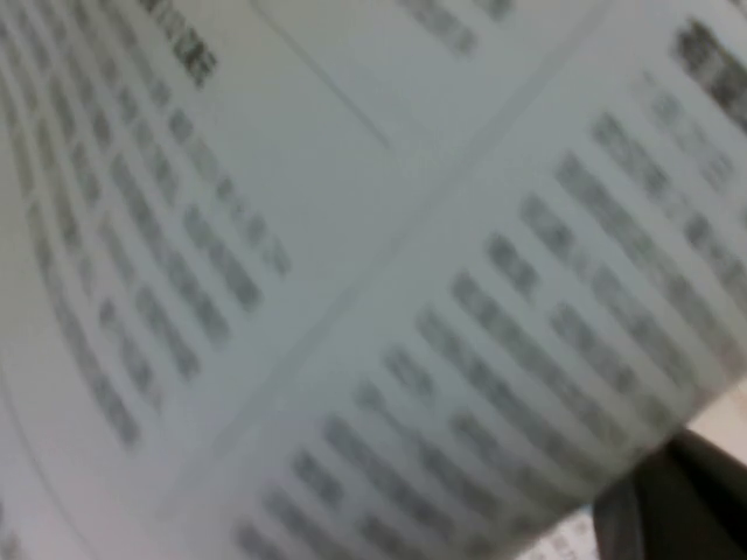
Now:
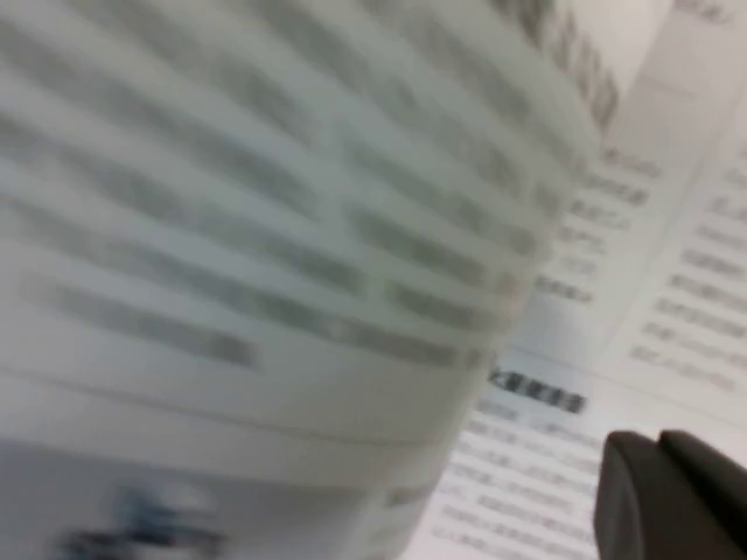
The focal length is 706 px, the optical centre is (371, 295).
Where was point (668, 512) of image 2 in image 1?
on the gripper
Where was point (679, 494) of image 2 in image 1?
on the gripper
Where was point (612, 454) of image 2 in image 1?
on the gripper
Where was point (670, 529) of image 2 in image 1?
on the gripper
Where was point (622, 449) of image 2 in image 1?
on the gripper
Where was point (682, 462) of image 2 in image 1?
on the gripper
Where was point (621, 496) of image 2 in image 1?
on the gripper
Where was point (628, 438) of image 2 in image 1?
on the gripper
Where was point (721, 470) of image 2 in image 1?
on the gripper
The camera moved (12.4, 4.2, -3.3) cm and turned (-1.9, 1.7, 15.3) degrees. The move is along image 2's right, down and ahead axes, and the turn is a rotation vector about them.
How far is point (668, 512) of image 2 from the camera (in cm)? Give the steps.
Match in image 1: it moves with the camera, so can't triangulate
Depth by eye ≈ 8.9 cm
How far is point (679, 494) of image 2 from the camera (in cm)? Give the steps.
Match in image 1: it moves with the camera, so can't triangulate
Depth by eye ≈ 9.4 cm
